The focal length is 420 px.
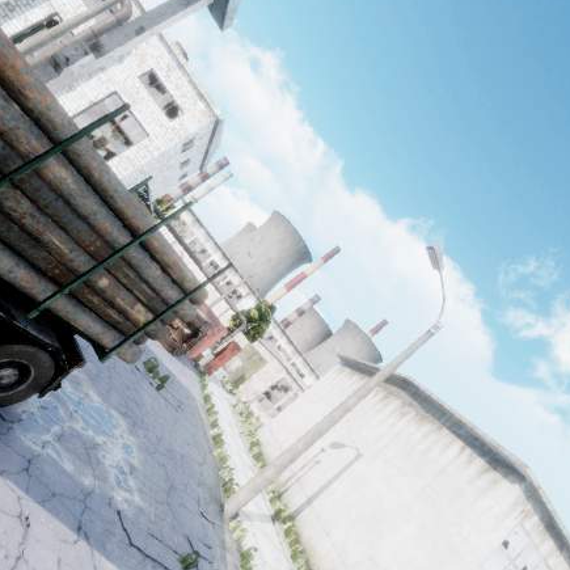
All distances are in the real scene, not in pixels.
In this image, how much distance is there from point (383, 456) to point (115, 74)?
25.8 m

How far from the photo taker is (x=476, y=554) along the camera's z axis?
1248 centimetres

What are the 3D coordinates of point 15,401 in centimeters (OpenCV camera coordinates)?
(-409, 184, 685)

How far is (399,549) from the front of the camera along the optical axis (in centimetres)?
1345

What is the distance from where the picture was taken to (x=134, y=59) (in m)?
26.9

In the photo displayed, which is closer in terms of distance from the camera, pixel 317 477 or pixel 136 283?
pixel 136 283

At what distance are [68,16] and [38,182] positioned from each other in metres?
26.3

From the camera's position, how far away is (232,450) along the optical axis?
64.3 ft

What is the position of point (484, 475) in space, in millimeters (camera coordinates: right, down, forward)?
(7152, 6840, 13762)

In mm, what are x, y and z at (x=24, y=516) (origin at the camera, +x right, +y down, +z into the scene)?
(-3359, 3057, 5671)

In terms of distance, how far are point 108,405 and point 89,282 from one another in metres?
5.96

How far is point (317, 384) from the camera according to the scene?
27826 millimetres

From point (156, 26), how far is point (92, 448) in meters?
9.08

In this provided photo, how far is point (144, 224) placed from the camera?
6081mm

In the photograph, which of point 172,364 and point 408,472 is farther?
point 172,364

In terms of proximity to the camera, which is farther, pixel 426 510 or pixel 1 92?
pixel 426 510

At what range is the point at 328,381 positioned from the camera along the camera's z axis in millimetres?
27205

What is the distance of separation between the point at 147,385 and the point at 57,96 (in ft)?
63.3

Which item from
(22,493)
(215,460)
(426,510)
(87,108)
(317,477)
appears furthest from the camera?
(87,108)

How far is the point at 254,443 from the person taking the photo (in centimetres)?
2494

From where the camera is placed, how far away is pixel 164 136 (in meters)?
27.6

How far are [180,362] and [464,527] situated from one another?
57.3 ft

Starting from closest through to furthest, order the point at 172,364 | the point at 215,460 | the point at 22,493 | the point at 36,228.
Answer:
the point at 36,228 < the point at 22,493 < the point at 215,460 < the point at 172,364
